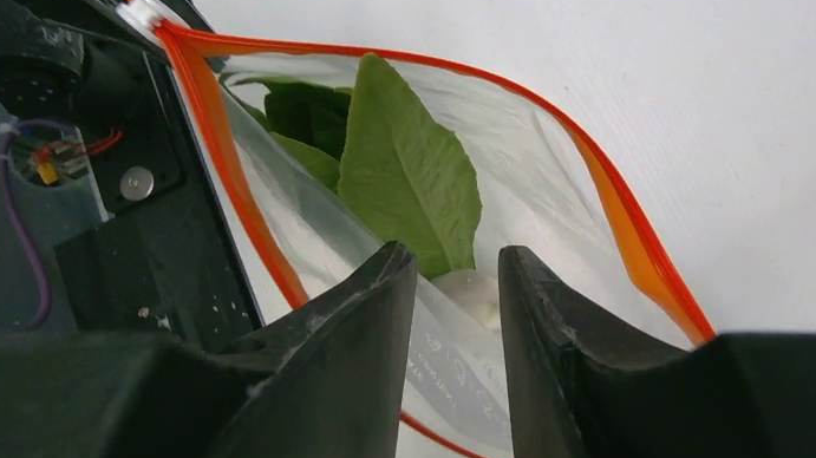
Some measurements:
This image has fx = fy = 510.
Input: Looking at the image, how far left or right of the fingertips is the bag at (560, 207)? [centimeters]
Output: 7.7cm right
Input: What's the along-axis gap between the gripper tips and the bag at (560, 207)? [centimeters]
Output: 16.2cm
